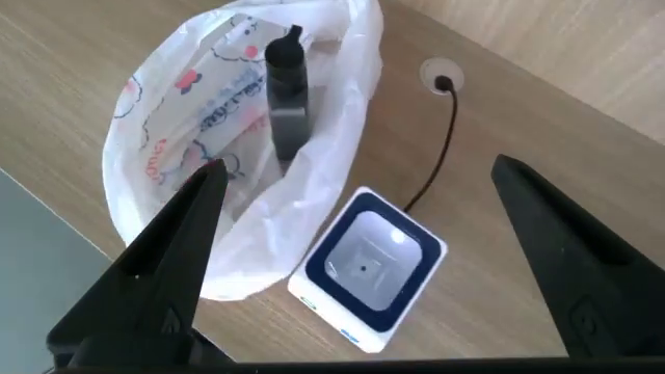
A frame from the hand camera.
Query: How far is the surface at <407, 211> from me, looking through this camera, in inches? Reply in plain English.
Result: The surface at <407, 211> lies at roughly 14.5 inches from the camera.
Query: How far is the surface at <549, 240> from me, looking through this camera, in inches? Reply in plain English.
Result: The surface at <549, 240> lies at roughly 3.6 inches from the camera.
Query: How far is the surface at <240, 271> from me, looking through this camera, in inches? Reply in plain English.
Result: The surface at <240, 271> lies at roughly 10.2 inches from the camera.
Query: How far is the surface at <153, 261> from me, looking through this camera, in inches? Reply in plain English.
Result: The surface at <153, 261> lies at roughly 3.1 inches from the camera.
Query: How far is the surface at <562, 238> from me, looking through this camera, in inches? Reply in plain English.
Result: The surface at <562, 238> lies at roughly 3.4 inches from the camera.
Query: How far is the surface at <557, 261> from me, looking through this camera, in inches? Reply in plain English.
Result: The surface at <557, 261> lies at roughly 3.5 inches from the camera.
